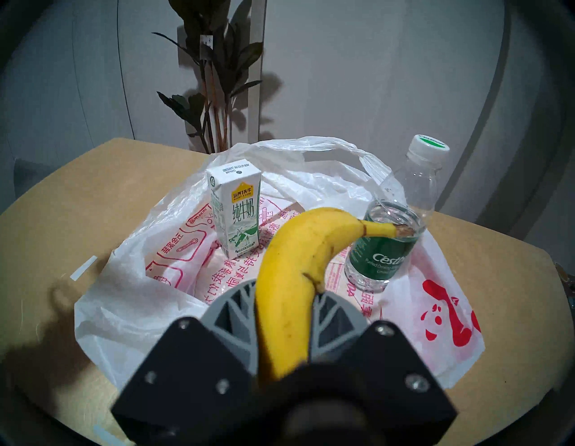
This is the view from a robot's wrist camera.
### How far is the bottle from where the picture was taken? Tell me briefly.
The depth at the bottle is 19.5 cm.

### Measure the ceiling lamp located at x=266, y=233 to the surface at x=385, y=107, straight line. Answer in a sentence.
This image doesn't seem to have a ceiling lamp in it.

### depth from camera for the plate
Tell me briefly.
This photo doesn't show any plate.

